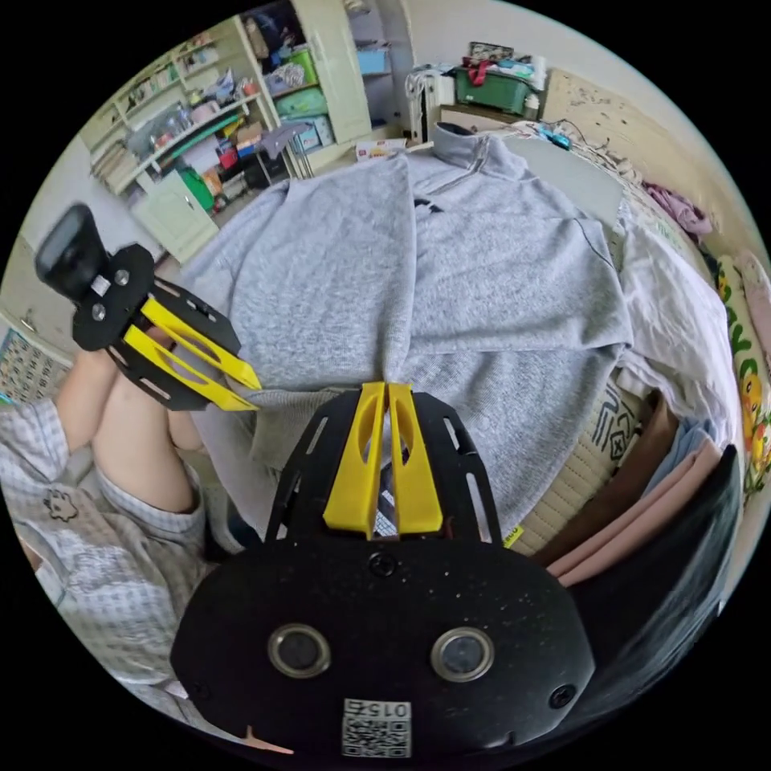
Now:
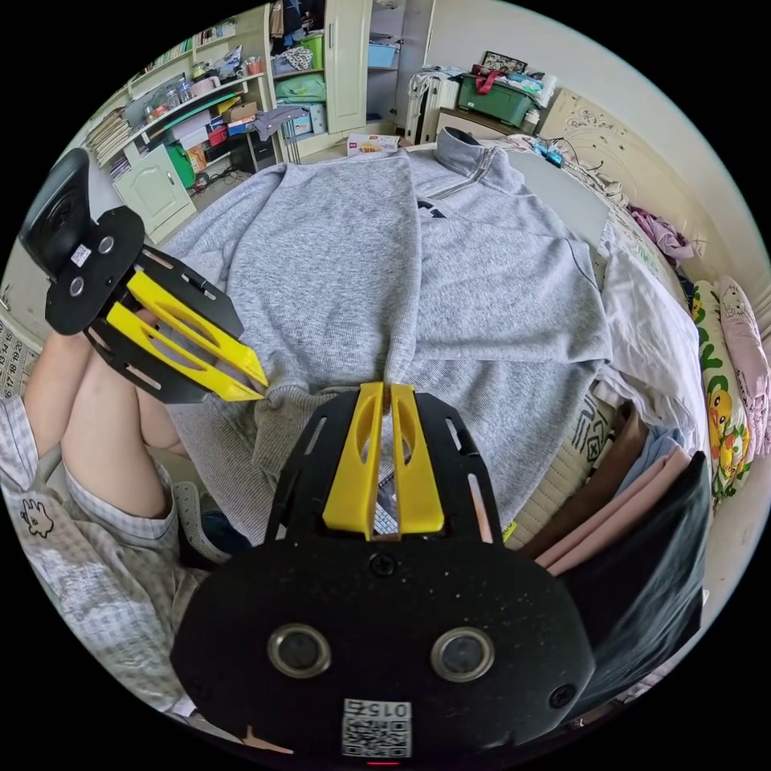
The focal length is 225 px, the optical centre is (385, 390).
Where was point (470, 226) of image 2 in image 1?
[468, 217]
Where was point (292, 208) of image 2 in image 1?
[295, 221]
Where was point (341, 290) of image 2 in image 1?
[335, 289]
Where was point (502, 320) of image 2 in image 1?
[505, 308]
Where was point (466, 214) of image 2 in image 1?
[465, 206]
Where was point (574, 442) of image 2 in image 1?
[595, 437]
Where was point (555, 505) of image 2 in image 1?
[572, 509]
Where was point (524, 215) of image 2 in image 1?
[529, 200]
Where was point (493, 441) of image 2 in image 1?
[496, 438]
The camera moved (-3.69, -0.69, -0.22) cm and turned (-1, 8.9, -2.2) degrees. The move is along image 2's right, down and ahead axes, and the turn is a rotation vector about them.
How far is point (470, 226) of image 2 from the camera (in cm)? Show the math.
Match in image 1: (468, 217)
Lens distortion: too large to triangulate
Estimated depth ≈ 27.7 cm
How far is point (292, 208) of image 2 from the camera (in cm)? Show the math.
Match in image 1: (295, 221)
Lens distortion: too large to triangulate
Estimated depth ≈ 26.1 cm
